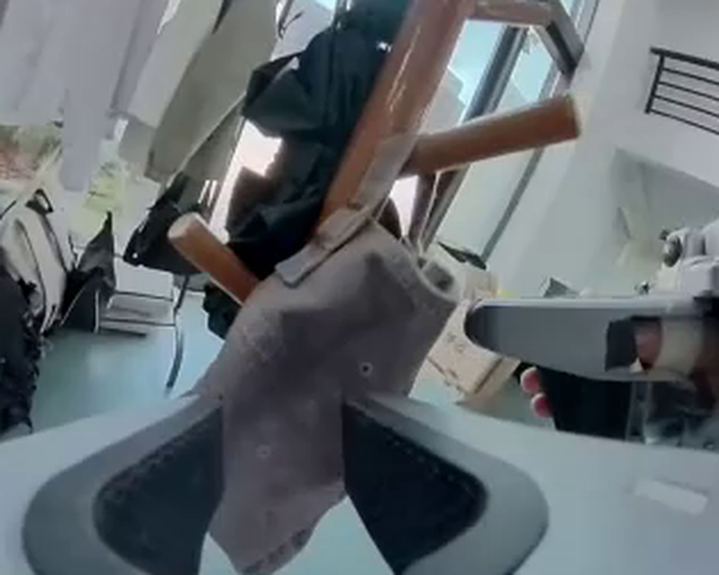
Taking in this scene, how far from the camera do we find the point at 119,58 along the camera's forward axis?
48.8cm

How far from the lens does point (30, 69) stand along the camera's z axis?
48.1cm

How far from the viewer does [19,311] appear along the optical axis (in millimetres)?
557

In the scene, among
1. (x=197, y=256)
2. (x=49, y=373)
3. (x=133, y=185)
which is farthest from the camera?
(x=133, y=185)

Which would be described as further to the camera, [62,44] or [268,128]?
[62,44]

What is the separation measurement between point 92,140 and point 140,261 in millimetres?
499

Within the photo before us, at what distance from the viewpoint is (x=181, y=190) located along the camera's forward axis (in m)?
0.975

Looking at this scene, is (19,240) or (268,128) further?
(19,240)

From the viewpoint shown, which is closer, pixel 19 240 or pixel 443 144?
pixel 443 144

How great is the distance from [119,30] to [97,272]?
63.6 centimetres

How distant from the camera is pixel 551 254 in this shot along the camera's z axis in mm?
2979

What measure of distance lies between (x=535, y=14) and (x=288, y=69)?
6.61 inches

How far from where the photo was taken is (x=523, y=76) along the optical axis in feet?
7.029

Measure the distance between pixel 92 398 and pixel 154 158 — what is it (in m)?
0.708

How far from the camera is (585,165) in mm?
2719

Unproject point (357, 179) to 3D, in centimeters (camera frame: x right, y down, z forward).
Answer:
(0.0, -5.6, 17.3)

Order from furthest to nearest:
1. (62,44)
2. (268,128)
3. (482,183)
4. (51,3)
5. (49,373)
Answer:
(482,183)
(49,373)
(62,44)
(51,3)
(268,128)

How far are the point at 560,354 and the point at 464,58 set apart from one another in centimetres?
214.7

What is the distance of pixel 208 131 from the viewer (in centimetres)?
66.2

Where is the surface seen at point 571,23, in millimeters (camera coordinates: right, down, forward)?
(1756, -1916, 2090)

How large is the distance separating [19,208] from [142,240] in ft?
1.369

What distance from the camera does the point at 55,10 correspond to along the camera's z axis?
44.6cm

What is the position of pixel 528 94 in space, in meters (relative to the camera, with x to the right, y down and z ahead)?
(1.320, -1.373, 2.289)
